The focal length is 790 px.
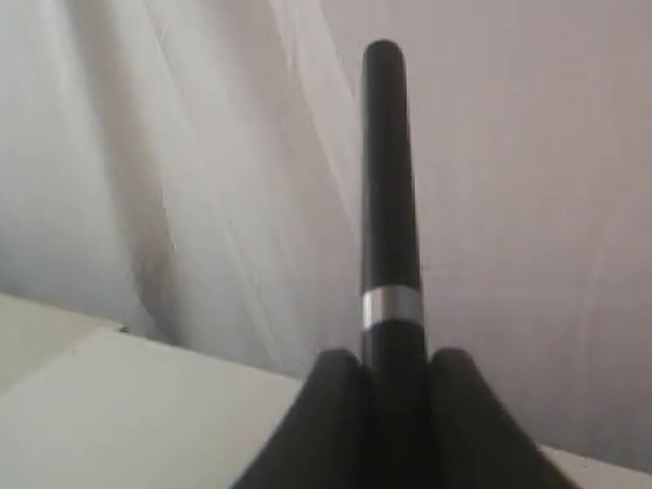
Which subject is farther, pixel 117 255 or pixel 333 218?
pixel 117 255

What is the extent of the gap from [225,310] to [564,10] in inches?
24.96

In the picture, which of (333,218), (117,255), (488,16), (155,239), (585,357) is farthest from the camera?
(117,255)

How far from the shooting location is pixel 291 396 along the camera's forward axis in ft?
2.408

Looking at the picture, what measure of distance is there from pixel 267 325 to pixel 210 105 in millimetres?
277

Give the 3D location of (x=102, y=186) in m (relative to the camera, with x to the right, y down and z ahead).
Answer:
(-0.303, -0.080, 1.106)

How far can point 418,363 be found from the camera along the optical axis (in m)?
0.111

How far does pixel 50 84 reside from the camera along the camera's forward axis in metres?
1.079

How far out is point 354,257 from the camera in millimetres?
785

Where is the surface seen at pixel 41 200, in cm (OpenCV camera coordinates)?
(-44.3, -7.0, 127.9)

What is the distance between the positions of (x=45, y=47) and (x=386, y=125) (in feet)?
3.261

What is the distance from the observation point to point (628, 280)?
1.873 ft

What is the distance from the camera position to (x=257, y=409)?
0.732m

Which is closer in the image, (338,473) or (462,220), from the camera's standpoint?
(338,473)

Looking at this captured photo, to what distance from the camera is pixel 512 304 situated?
2.182 ft

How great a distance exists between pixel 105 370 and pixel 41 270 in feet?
1.938

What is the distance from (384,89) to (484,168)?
0.472 m

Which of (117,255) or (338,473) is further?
(117,255)

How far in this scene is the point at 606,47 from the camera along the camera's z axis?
498 millimetres

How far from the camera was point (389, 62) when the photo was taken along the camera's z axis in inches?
6.62

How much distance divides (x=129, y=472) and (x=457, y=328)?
0.309 metres

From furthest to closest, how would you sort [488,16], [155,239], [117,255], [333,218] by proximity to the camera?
[117,255], [155,239], [333,218], [488,16]

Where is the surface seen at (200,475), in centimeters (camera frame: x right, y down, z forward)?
(-10.1, 18.7, 67.0)
